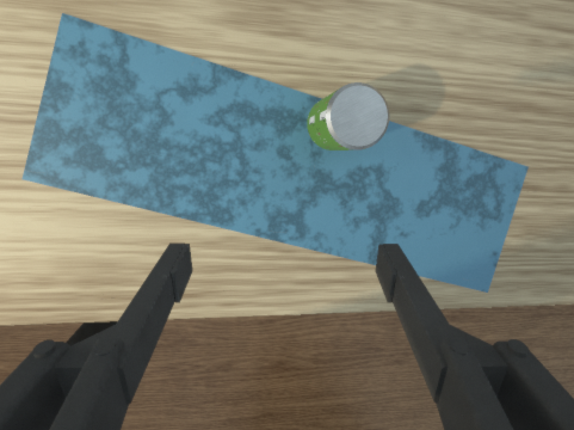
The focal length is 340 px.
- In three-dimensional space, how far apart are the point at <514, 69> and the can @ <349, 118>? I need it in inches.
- 13.2 in.
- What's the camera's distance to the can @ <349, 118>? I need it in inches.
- 14.4 in.
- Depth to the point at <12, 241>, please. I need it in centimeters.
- 44.5 cm.
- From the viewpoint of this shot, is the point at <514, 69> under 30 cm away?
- No.
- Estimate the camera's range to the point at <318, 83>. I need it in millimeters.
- 463 mm.
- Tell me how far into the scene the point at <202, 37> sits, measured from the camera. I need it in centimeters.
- 43.1 cm.
